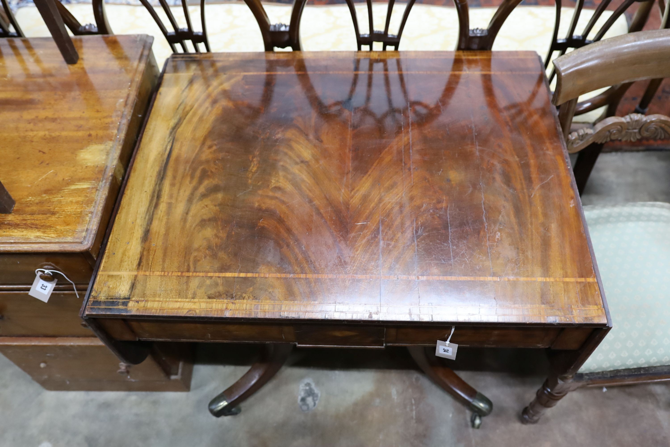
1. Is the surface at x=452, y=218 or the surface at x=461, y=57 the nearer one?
The closer one is the surface at x=452, y=218.
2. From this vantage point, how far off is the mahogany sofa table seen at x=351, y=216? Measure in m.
The mahogany sofa table seen at x=351, y=216 sits about 1.33 m away.
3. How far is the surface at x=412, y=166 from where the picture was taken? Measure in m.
1.40 m or so.
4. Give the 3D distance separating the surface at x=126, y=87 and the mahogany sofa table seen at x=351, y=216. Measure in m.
roughly 0.59 m
